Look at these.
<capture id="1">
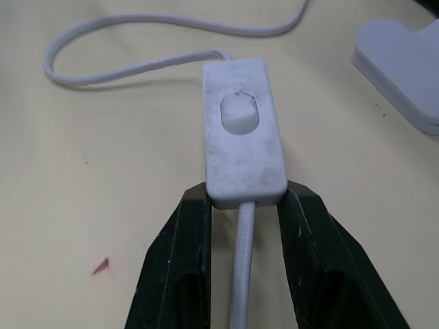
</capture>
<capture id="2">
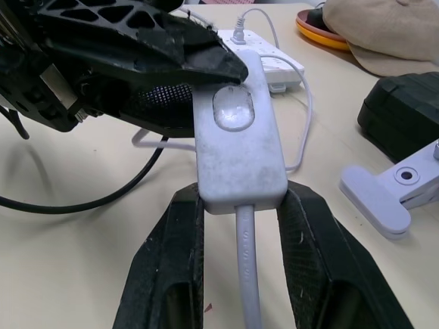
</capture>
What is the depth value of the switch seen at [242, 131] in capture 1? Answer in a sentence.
Along the camera's viewing axis, the switch seen at [242, 131] in capture 1 is 8.8cm out.
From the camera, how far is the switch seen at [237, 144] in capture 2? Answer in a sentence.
The image puts the switch seen at [237, 144] in capture 2 at a depth of 9.1cm.
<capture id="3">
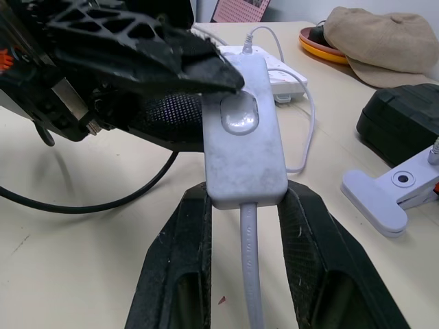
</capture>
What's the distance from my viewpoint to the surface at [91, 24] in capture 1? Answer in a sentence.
By my estimate, the surface at [91, 24] in capture 1 is 17.8cm from the camera.
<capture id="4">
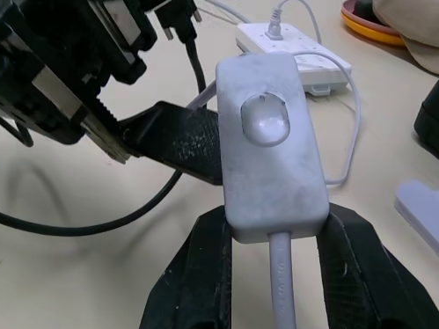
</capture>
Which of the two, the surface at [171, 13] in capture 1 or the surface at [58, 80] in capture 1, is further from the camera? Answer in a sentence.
When the surface at [171, 13] in capture 1 and the surface at [58, 80] in capture 1 are compared by camera distance, the farther is the surface at [171, 13] in capture 1.
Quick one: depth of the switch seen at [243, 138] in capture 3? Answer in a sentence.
The image puts the switch seen at [243, 138] in capture 3 at a depth of 9.0cm.
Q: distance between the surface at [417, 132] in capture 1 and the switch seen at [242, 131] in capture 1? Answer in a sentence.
The distance from the surface at [417, 132] in capture 1 to the switch seen at [242, 131] in capture 1 is 11.3cm.
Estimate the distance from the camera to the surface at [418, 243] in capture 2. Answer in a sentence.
The camera is separated from the surface at [418, 243] in capture 2 by 25.1cm.
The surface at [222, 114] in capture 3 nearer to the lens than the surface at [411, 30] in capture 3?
Yep.
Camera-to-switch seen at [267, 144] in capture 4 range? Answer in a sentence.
The switch seen at [267, 144] in capture 4 appears at a camera distance of 9.2cm.
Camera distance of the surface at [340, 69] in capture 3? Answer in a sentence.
Seen from the camera, the surface at [340, 69] in capture 3 lies at a depth of 54.6cm.
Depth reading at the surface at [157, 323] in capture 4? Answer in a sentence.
From where the picture was taken, the surface at [157, 323] in capture 4 is about 6.0cm away.
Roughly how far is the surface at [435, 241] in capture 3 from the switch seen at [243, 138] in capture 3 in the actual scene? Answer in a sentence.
The distance separating the surface at [435, 241] in capture 3 and the switch seen at [243, 138] in capture 3 is roughly 25.6cm.
